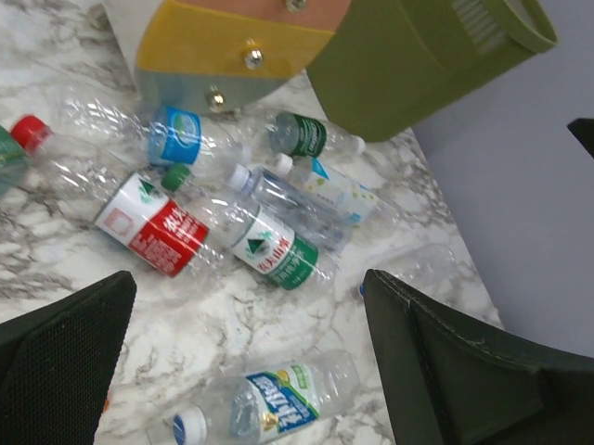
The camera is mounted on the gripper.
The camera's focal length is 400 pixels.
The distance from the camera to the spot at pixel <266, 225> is 43.7cm.
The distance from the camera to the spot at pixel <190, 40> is 36.0cm.
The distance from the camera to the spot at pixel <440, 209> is 84.7cm.
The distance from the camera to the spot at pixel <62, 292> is 33.8cm.
